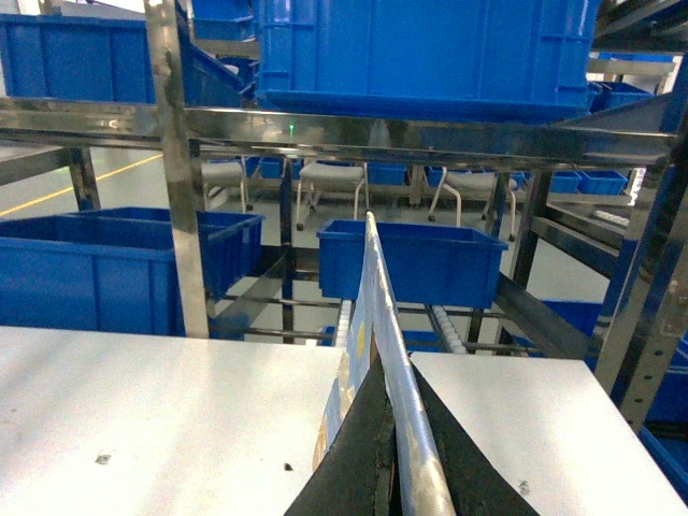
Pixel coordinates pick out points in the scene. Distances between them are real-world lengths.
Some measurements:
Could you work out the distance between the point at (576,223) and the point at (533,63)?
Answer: around 0.671 m
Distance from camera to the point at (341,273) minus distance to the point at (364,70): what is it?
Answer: around 0.585 m
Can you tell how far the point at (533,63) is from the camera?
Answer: around 0.520 m
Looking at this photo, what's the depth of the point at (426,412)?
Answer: around 0.075 m
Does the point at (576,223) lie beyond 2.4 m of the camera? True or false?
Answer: false
